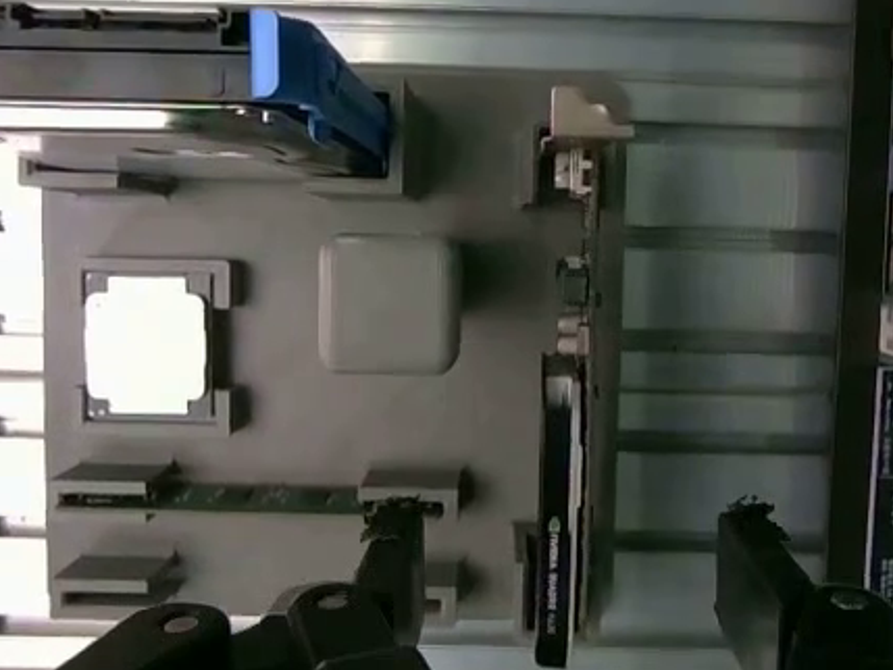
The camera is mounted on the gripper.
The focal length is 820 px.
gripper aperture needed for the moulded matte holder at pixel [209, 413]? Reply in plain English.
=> I'd say 48 mm.
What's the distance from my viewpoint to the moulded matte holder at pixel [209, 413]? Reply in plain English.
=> I'd estimate 299 mm.
